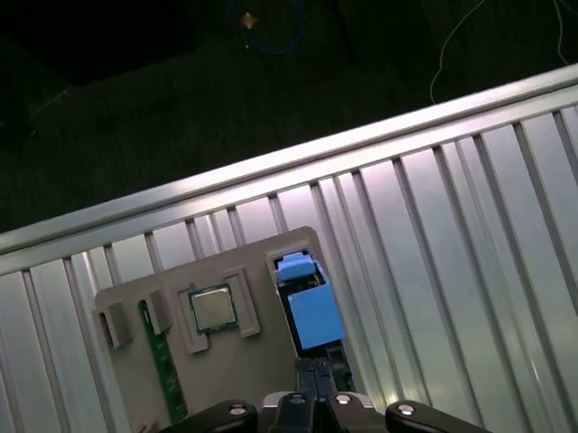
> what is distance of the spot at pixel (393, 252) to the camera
32.5 centimetres
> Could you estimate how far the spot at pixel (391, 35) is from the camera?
118.1 centimetres
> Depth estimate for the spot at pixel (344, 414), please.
10.2 centimetres
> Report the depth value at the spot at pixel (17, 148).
117.0 centimetres
